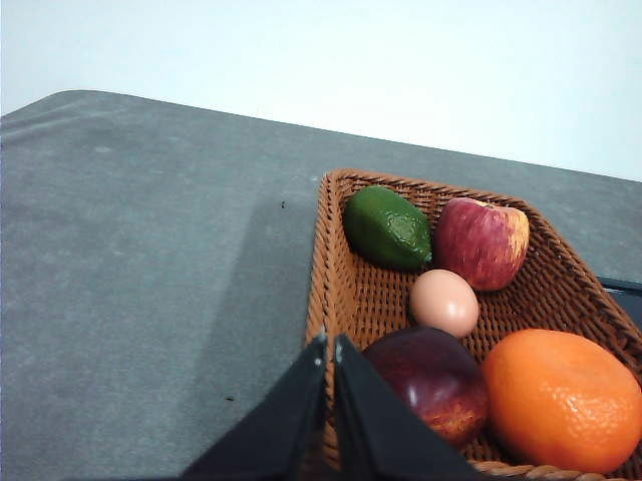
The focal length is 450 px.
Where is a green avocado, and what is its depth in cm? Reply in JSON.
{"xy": [386, 227], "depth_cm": 35.7}
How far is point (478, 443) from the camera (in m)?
0.242
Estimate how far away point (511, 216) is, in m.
0.345
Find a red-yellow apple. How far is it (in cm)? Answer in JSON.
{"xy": [483, 243], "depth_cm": 33.7}
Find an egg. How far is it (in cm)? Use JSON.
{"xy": [443, 301], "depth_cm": 29.4}
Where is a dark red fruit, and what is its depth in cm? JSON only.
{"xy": [431, 380], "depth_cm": 20.4}
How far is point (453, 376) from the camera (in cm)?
20.8
